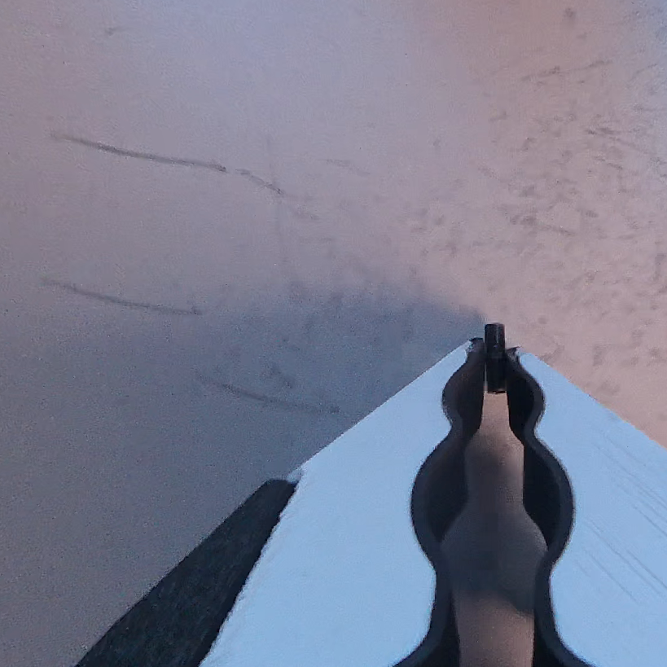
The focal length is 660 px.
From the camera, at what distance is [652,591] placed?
67 millimetres

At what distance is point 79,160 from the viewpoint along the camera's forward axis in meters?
0.19

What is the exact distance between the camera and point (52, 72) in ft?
0.65

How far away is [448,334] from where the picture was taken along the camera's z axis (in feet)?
0.52

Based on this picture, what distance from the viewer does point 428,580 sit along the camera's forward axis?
75mm

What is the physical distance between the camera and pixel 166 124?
188 mm

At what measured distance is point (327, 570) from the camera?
3.16 inches

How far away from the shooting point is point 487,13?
0.18 meters

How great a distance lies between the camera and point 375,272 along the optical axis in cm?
16.7

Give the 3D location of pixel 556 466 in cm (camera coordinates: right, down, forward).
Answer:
(3.4, 2.0, 9.2)
